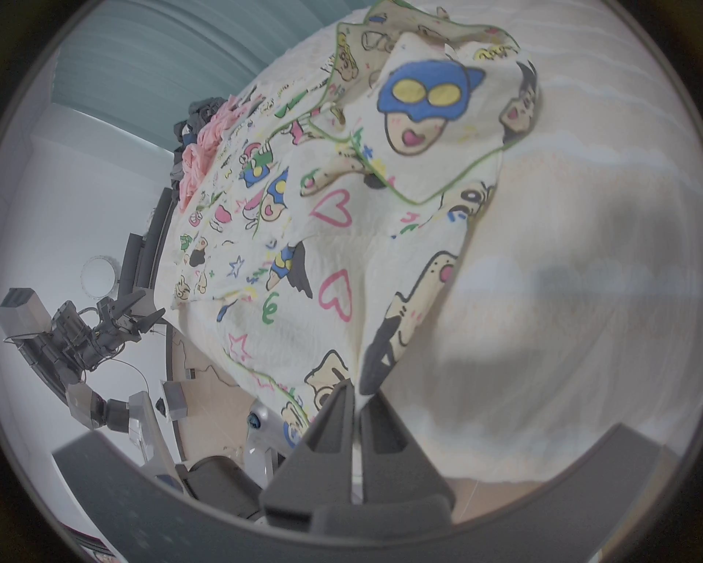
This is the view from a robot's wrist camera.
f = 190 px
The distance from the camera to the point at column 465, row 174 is 8.4 cm.
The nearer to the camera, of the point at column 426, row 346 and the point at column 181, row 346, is the point at column 426, row 346.
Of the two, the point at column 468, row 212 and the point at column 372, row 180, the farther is the point at column 372, row 180.
